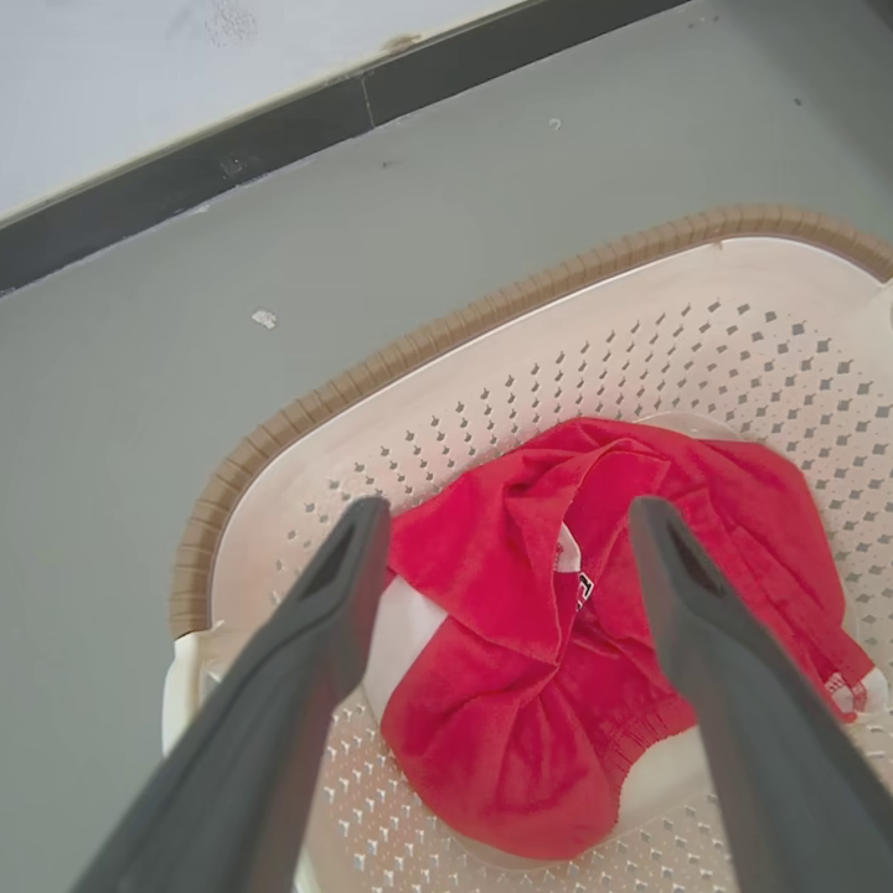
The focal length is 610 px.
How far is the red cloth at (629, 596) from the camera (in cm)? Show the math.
True size ≈ 21.9 cm
Endpoints: (389, 745), (806, 487)
Size in pixels = sqrt((806 - 389)^2 + (745 - 487)^2) = 490 px
Depth = focal length * true size / size in pixels = 610 * 21.9 / 490 = 27.3 cm
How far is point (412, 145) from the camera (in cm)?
44.5
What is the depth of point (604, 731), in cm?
26.8
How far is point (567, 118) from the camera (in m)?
0.457
